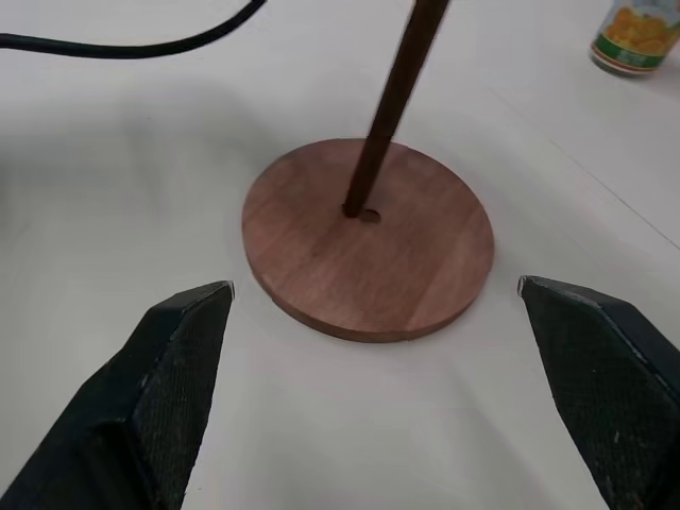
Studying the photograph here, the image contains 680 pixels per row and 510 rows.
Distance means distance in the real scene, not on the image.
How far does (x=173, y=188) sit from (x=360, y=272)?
0.127m

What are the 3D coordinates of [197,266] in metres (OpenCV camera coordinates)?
(-0.073, 0.007, 0.222)

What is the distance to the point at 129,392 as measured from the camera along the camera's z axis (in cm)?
5.8

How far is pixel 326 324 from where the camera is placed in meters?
0.196

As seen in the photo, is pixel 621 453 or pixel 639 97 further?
pixel 639 97

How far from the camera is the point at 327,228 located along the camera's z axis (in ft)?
0.747

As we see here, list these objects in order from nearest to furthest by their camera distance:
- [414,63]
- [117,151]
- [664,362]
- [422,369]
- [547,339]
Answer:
[664,362] < [547,339] < [414,63] < [422,369] < [117,151]

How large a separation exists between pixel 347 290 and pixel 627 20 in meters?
0.362

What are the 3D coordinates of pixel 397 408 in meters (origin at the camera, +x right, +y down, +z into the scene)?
(0.029, 0.069, 0.185)

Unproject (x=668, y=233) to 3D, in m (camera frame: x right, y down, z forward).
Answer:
(0.222, -0.014, 0.272)

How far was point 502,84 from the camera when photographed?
0.358m

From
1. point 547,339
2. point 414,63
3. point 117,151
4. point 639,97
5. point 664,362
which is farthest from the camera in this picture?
point 639,97

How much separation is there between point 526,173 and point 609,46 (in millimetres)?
195

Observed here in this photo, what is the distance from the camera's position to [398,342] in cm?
20.4

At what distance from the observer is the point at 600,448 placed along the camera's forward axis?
71 mm

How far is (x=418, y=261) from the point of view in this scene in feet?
0.721

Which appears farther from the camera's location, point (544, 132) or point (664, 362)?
point (544, 132)

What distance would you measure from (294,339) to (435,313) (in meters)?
0.069

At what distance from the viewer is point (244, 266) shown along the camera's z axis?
22.4cm

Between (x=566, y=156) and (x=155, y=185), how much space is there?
28.6cm

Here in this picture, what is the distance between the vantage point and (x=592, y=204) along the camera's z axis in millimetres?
277

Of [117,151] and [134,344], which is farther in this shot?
[117,151]

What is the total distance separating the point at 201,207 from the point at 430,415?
16.8 cm
